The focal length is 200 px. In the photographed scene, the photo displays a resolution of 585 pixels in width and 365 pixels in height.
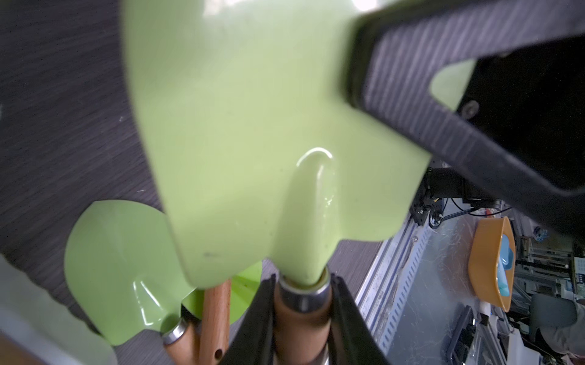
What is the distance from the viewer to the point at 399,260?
39.3 centimetres

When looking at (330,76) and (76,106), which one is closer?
(330,76)

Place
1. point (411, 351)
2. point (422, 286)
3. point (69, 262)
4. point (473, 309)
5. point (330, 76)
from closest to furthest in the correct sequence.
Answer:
point (330, 76)
point (69, 262)
point (411, 351)
point (422, 286)
point (473, 309)

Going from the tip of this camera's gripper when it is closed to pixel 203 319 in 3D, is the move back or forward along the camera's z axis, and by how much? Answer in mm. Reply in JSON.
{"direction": "forward", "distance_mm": 73}

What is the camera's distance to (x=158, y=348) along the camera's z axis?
16.7 centimetres

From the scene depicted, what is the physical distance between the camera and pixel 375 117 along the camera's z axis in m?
0.04

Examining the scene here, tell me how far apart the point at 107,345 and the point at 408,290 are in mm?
449

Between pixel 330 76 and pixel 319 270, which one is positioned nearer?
pixel 330 76

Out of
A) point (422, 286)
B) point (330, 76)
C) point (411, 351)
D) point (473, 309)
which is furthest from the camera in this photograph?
point (473, 309)

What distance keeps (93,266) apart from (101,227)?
26mm

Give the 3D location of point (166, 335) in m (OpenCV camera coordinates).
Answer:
(-0.099, 0.113, 0.154)

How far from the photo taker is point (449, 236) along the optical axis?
53.6 centimetres

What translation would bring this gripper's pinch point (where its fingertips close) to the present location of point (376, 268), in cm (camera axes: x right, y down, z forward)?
(13.6, 9.9, 25.6)

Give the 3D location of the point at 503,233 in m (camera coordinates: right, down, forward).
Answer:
(0.623, 0.164, 0.617)

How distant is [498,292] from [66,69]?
86.8 centimetres

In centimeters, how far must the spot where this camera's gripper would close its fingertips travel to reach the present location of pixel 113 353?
16.2

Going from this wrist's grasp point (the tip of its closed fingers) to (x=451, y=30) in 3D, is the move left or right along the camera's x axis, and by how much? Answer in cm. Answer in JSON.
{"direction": "right", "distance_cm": 2.7}

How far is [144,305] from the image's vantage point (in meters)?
0.15

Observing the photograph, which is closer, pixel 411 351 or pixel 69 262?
pixel 69 262

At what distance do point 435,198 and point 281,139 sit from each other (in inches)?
20.43

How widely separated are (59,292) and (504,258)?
91.8 cm

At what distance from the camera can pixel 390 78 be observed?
38 mm

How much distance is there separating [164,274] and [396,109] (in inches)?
7.55

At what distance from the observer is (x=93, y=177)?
15.2cm

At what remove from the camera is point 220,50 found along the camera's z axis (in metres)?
0.04

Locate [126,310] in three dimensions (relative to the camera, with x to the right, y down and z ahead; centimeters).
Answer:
(-12.3, 9.1, 14.7)

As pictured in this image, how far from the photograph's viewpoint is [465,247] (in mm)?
596
